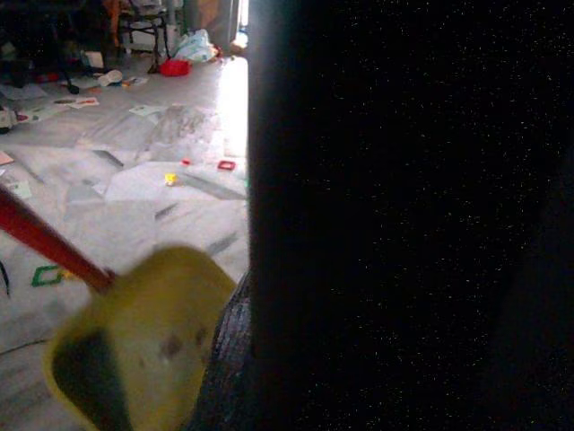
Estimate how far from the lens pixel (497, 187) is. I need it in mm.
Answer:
about 55 mm
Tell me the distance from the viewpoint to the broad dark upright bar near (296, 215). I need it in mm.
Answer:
about 55 mm
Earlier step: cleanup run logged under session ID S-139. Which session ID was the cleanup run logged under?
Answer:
The cleanup run was logged under session ID S-139.
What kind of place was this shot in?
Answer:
A cluttered indoor room
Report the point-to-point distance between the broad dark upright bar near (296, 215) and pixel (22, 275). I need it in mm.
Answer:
about 1211 mm
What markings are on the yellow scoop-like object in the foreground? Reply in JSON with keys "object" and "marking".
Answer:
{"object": "yellow scoop-like object", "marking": "dark smudges"}
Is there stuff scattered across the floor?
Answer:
Yes, small items and papers are strewn over the floor.
